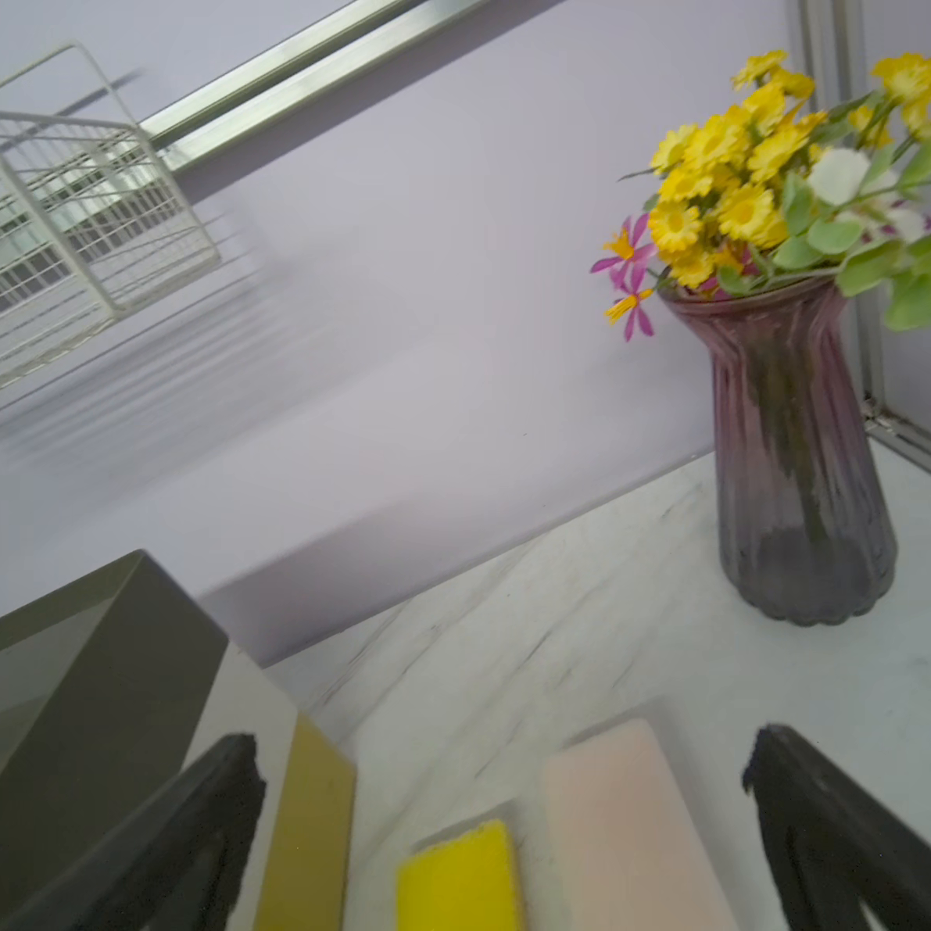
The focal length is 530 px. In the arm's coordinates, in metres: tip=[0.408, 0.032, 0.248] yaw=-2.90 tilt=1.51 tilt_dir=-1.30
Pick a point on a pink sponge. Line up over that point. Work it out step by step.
Pink sponge: at (627, 828)
Spot straight below the gripper: below the picture
Offset right in the picture ≈ -0.023 m
Offset up in the picture ≈ 0.087 m
Picture right, in the arm's axes = (cos(yaw), sin(yaw)) = (cos(-2.90), sin(-2.90)) = (-0.971, -0.239)
Picture up, in the arm's axes = (-sin(yaw), cos(yaw)) = (0.239, -0.971)
Move = offset right × picture right + offset up × picture up = -0.023 × (-0.971, -0.239) + 0.087 × (0.239, -0.971) = (0.043, -0.079) m
Target = tip + move = (0.408, 0.032) + (0.043, -0.079) = (0.451, -0.047) m
Length of the move = √(0.043² + (-0.079)²) = 0.090 m
Lined up before moving (within 0.02 m)? 0.090 ≥ 0.02, so no
